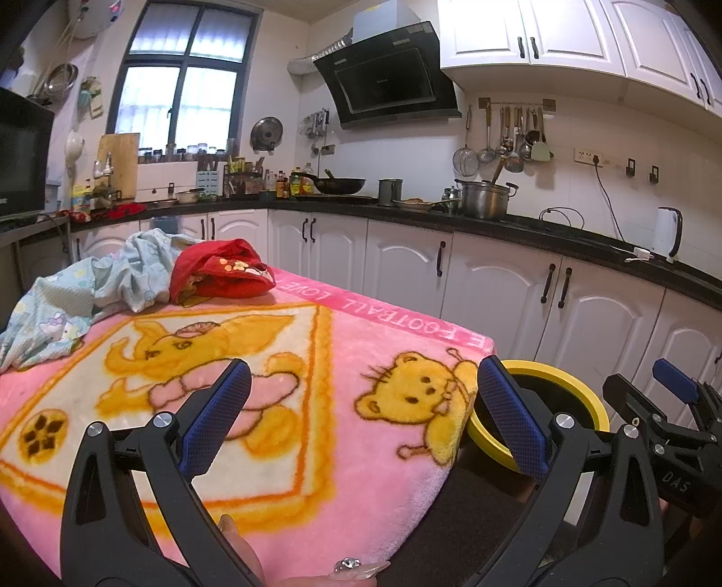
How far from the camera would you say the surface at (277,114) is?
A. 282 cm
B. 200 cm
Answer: B. 200 cm
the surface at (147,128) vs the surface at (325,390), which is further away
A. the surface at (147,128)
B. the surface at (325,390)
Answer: A. the surface at (147,128)
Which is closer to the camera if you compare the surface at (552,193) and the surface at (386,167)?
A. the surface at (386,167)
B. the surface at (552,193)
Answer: B. the surface at (552,193)
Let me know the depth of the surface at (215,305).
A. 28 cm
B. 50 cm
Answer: B. 50 cm
